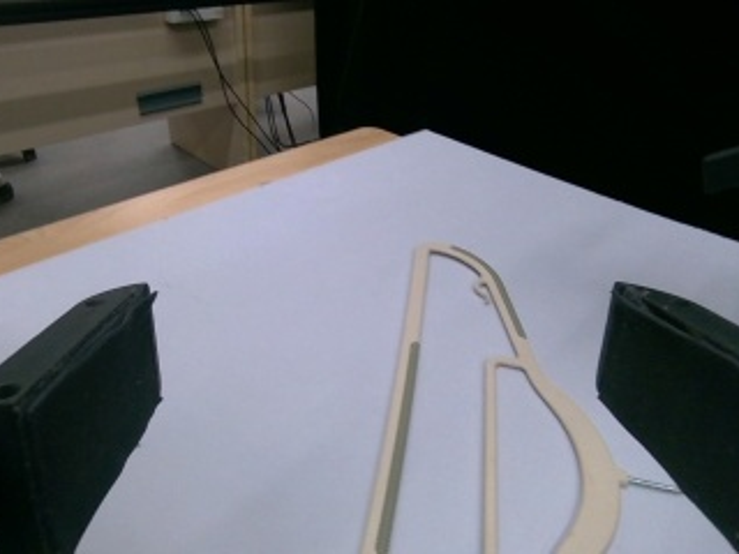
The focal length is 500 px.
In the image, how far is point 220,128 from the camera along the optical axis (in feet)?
5.77

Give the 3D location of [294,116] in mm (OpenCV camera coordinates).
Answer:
(-298, -633, 1957)

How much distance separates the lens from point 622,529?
0.851 feet

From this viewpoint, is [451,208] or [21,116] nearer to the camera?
[451,208]

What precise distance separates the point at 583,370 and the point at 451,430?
111mm

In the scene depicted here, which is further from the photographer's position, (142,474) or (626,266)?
(626,266)

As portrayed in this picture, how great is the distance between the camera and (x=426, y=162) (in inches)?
24.09

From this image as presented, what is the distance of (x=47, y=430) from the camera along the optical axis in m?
0.06

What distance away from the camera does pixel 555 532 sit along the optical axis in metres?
0.26

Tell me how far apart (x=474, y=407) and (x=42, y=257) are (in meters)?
0.39

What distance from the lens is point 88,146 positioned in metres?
1.97

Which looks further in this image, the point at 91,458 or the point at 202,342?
the point at 202,342

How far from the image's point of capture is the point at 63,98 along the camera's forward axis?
4.074 feet

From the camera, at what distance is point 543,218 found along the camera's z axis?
0.52 metres

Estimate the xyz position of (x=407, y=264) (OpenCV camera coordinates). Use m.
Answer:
(0.032, -0.011, 0.435)

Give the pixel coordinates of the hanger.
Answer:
[409, 382]

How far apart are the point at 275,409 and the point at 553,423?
0.17 meters

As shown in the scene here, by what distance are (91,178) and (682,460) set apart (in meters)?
2.02
